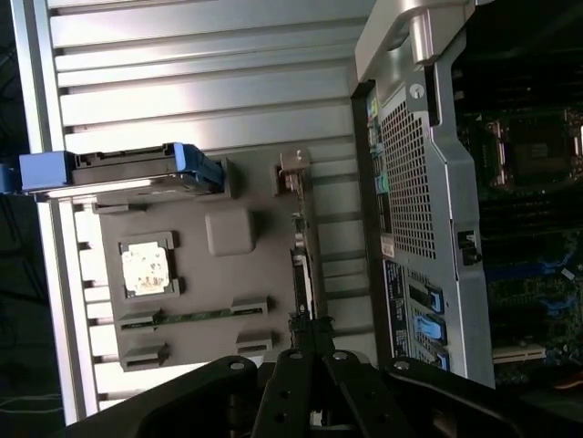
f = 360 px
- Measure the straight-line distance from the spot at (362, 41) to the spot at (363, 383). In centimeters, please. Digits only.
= 27.1
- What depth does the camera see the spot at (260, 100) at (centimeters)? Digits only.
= 36.4
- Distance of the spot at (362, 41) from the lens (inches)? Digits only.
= 11.2
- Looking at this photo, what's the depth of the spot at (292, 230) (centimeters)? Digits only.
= 36.5
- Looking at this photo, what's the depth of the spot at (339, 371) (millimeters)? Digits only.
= 98
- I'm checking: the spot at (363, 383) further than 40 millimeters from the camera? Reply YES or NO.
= YES
